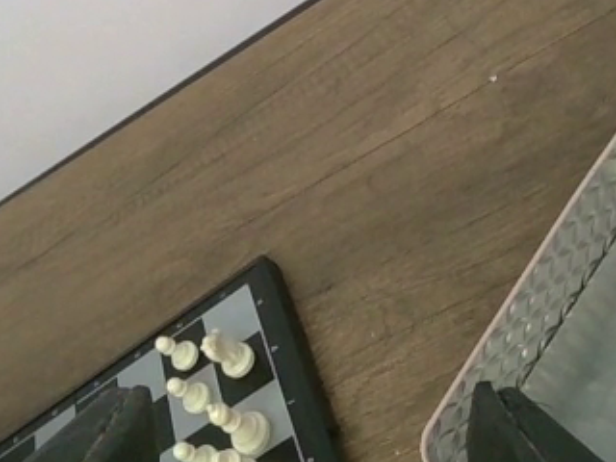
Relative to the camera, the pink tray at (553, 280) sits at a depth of 307 mm.
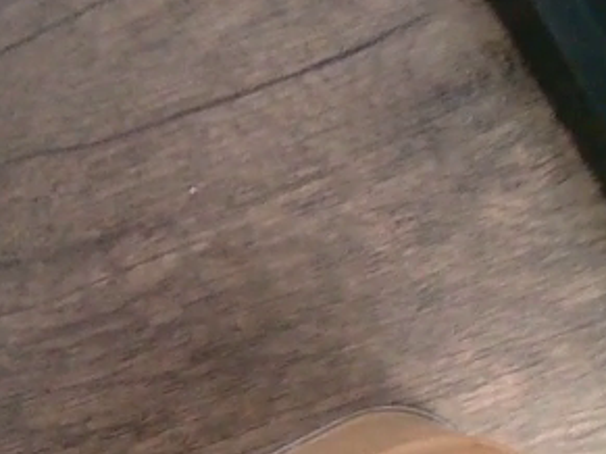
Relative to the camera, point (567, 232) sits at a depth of 181 mm.
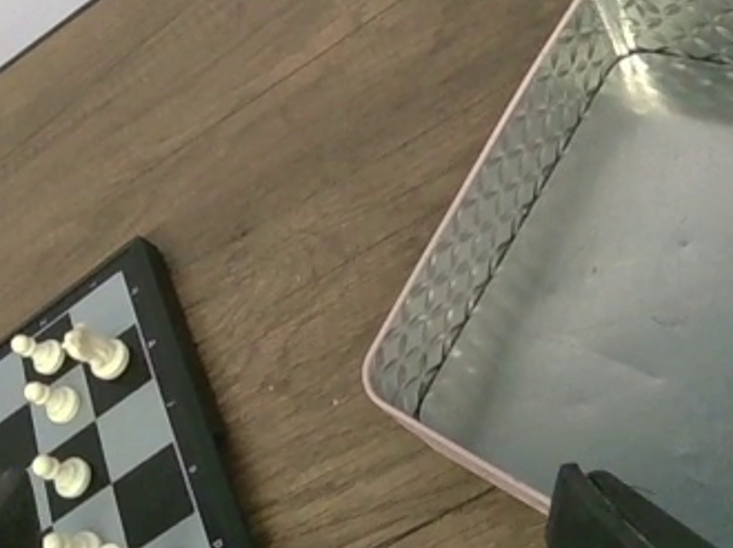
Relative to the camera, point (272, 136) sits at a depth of 416 mm.
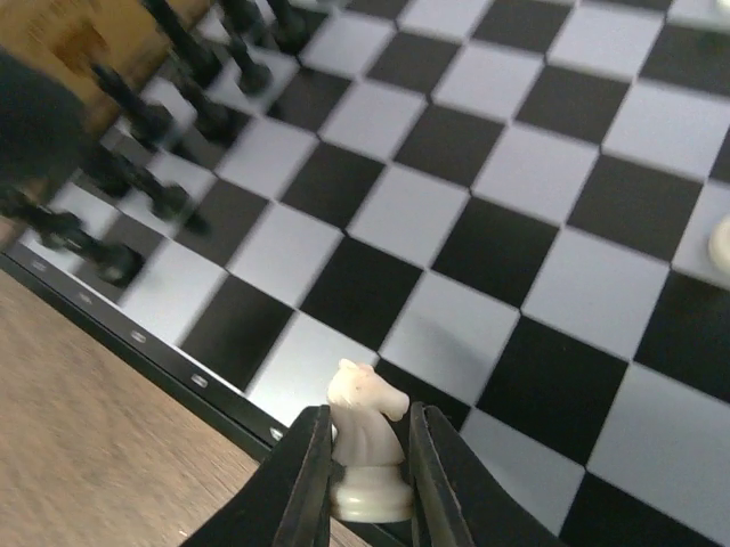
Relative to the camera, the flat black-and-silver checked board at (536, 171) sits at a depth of 149 mm.
